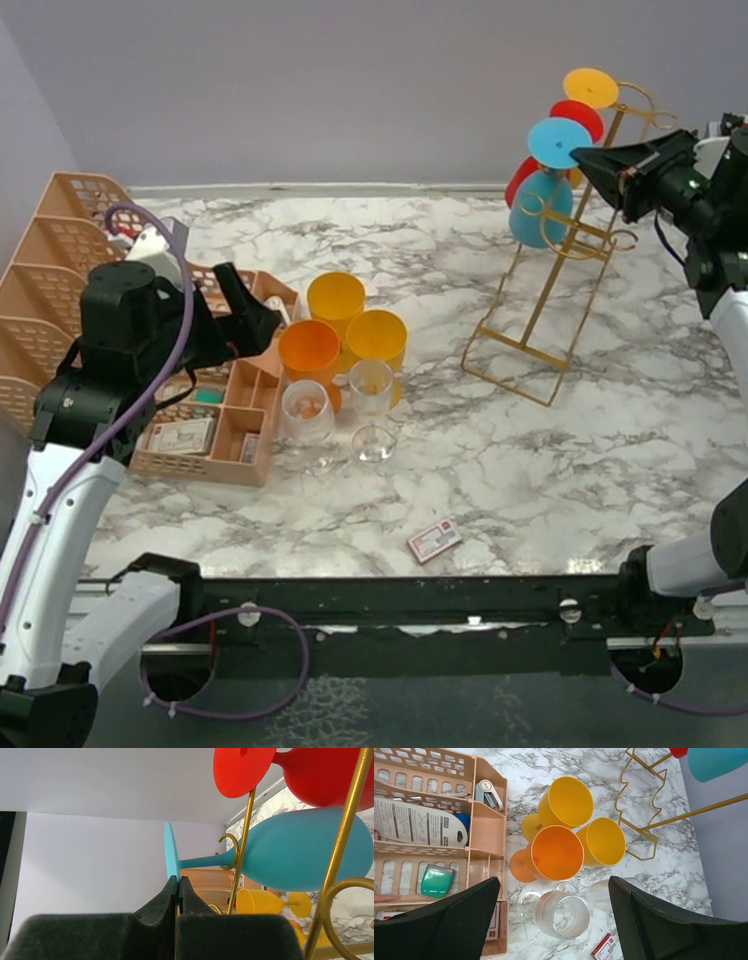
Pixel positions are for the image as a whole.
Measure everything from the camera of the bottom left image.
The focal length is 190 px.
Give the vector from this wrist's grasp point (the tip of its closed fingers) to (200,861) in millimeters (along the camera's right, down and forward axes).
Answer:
(16, -14, 12)

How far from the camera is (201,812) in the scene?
0.883m

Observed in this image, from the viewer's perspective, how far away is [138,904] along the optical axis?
0.881 m

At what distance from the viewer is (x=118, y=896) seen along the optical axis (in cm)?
86.9

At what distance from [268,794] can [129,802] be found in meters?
0.532

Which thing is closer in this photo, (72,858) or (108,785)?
(108,785)

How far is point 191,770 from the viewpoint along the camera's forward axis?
0.566 metres

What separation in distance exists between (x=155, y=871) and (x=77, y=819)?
0.440 m

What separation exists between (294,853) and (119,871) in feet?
2.773

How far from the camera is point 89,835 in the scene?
34.94 inches

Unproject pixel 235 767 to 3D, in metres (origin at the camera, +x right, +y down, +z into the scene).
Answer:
(0.038, -0.071, 0.154)

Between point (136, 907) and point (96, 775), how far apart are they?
1.860ft

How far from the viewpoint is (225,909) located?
843 millimetres

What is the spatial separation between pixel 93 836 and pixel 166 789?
1.477 ft

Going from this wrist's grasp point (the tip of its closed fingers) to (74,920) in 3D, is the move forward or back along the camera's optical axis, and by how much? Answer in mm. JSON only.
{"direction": "back", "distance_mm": 116}

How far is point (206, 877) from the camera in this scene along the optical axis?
0.848 metres

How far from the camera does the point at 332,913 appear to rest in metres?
0.419

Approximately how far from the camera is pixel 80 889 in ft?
2.758

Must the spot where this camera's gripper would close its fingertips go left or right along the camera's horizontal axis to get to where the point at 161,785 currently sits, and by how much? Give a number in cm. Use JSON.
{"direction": "left", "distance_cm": 8.4}

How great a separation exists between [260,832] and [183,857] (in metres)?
0.804

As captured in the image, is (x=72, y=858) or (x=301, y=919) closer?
(x=301, y=919)

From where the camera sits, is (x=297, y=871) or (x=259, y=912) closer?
(x=297, y=871)

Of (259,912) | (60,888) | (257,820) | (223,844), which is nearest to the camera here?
(259,912)

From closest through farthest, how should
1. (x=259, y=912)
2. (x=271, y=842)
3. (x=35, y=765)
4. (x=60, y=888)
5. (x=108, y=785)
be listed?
1. (x=271, y=842)
2. (x=259, y=912)
3. (x=35, y=765)
4. (x=108, y=785)
5. (x=60, y=888)

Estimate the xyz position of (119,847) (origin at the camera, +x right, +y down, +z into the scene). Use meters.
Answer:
(-0.325, -0.034, 0.908)

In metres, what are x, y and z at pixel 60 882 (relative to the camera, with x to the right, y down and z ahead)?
(-0.557, 0.119, 0.828)

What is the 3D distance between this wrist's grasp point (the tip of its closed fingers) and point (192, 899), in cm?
5.6
